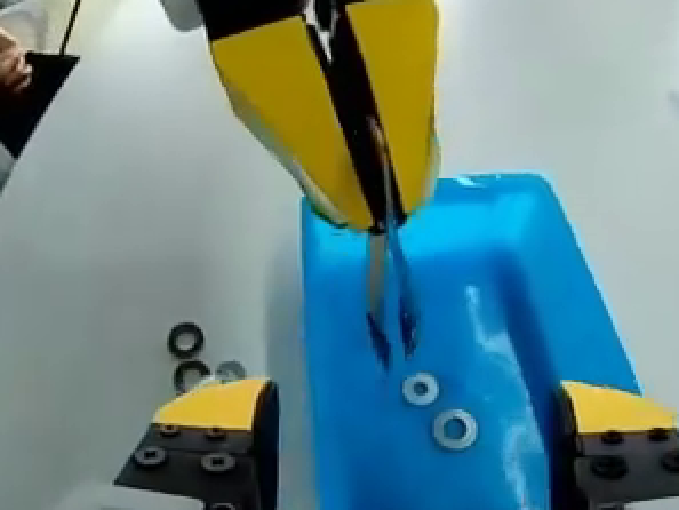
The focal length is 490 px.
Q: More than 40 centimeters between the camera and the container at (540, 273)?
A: no
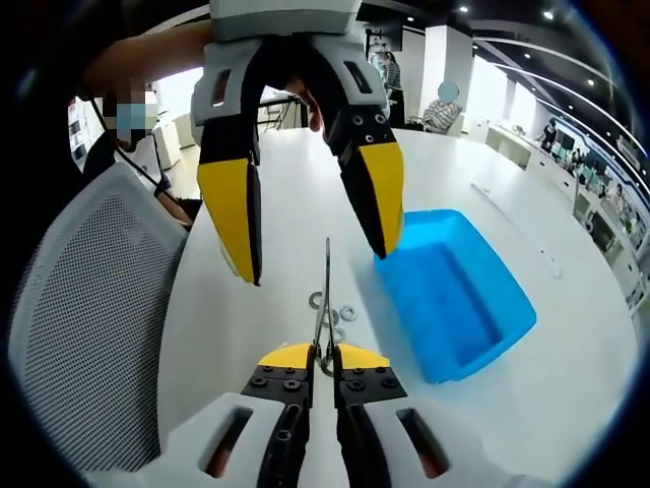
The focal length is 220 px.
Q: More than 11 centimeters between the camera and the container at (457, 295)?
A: yes
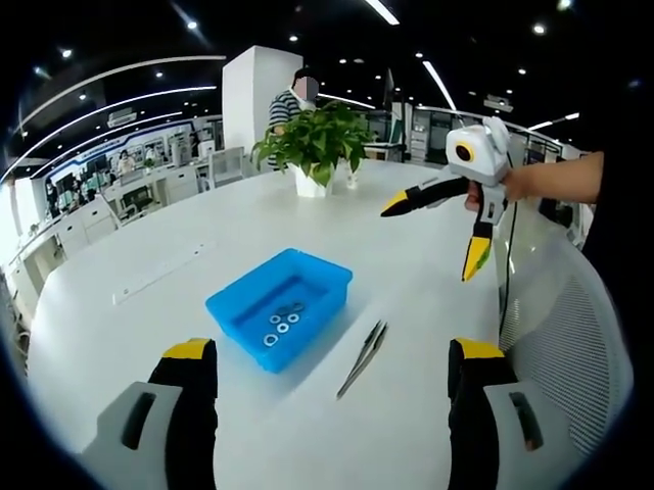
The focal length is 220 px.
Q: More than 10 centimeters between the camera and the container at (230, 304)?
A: yes
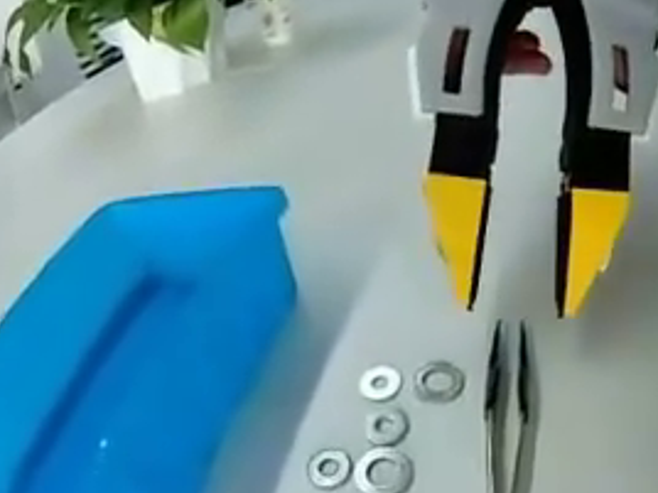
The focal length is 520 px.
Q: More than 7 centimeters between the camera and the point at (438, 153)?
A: yes
